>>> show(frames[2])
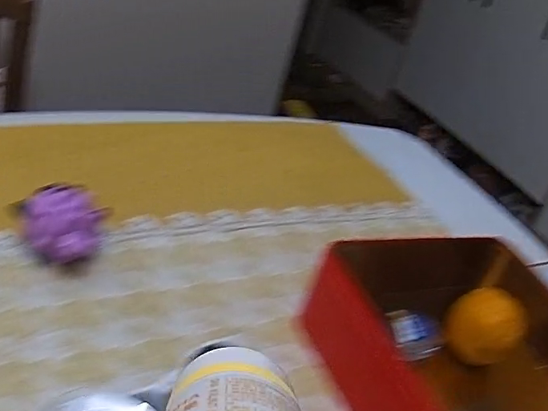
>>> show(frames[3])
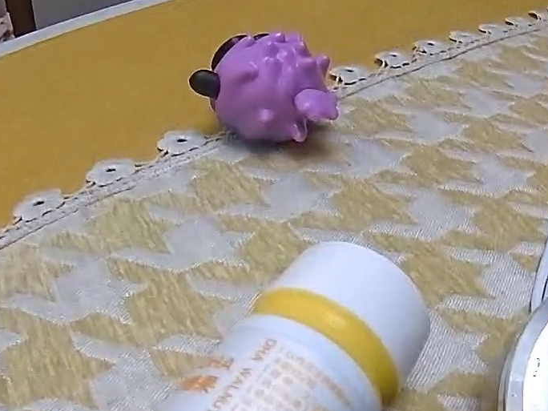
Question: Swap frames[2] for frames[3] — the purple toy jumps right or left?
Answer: Right

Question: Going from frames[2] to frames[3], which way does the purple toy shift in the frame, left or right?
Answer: Right

